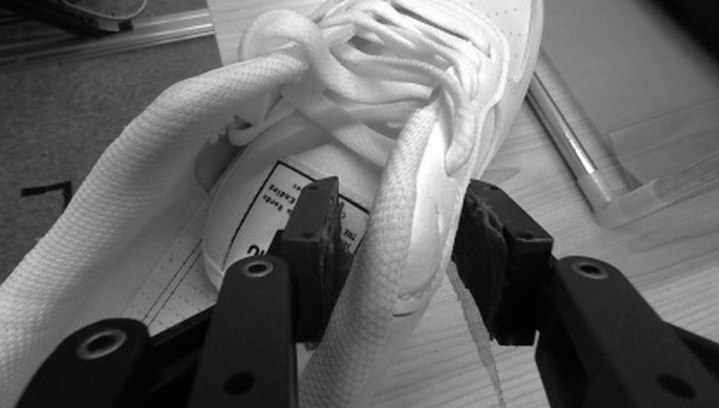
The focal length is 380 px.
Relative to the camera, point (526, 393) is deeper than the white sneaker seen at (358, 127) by 3.7 centimeters.
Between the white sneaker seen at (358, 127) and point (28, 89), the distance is 115.1 centimeters.
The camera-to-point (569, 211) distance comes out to 18.3 centimeters.
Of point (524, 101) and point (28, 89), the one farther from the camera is point (28, 89).
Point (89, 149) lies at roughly 86.5 centimeters from the camera.
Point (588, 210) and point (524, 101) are 6.7 centimeters apart.
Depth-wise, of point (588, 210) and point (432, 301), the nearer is point (432, 301).
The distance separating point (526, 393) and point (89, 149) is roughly 101.6 centimeters.
